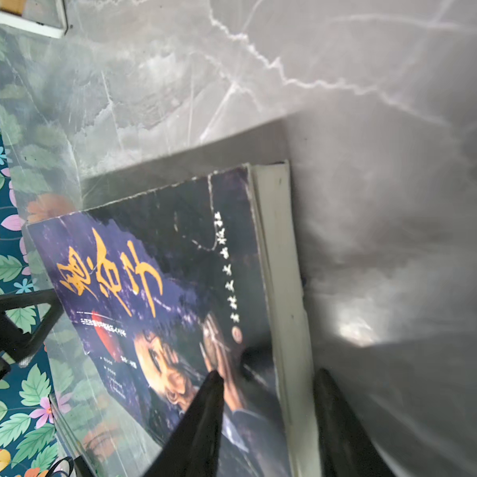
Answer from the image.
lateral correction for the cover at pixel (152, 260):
Left.
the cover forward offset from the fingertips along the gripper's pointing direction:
37 mm.
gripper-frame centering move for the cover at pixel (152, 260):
Left: 48 mm and up: 24 mm.
